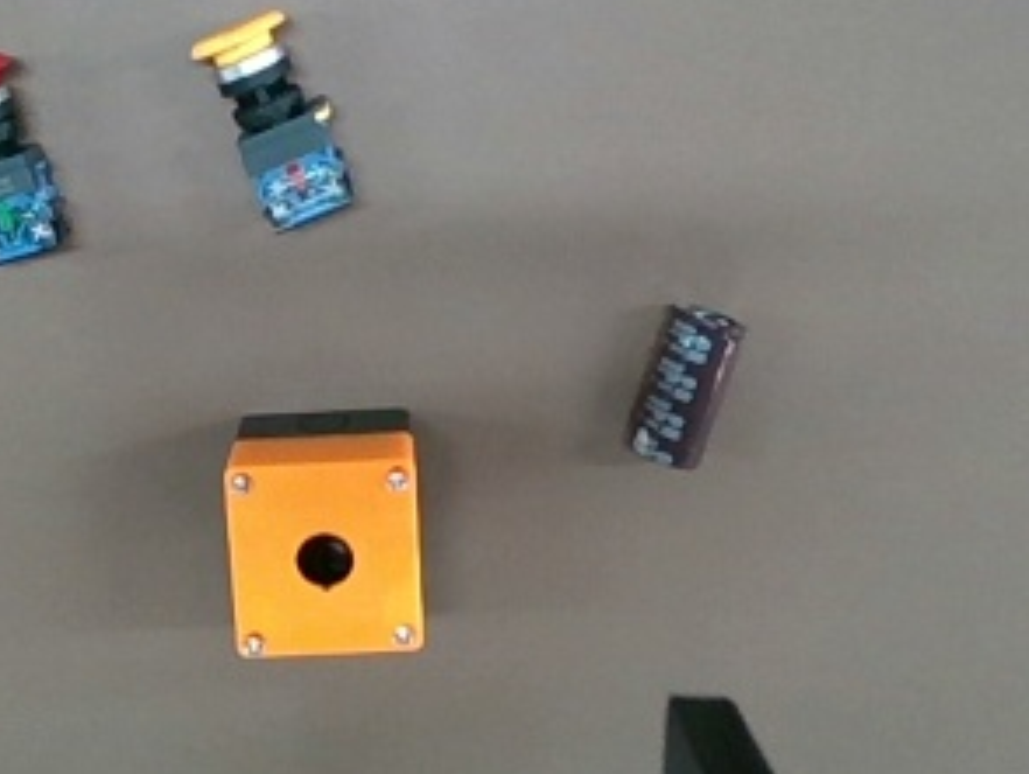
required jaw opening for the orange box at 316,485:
7 cm
